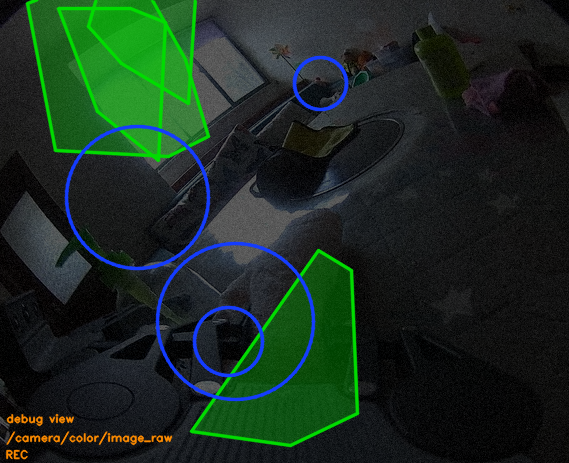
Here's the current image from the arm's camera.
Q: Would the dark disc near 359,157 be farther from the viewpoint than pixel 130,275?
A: yes
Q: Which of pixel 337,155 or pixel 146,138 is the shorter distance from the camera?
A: pixel 337,155
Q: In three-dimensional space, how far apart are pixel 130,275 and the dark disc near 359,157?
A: 0.34 metres
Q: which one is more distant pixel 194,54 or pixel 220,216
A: pixel 194,54
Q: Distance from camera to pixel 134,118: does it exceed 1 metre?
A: yes
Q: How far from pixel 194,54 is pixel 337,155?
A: 3.34 metres
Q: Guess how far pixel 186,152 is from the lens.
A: 2.58 metres
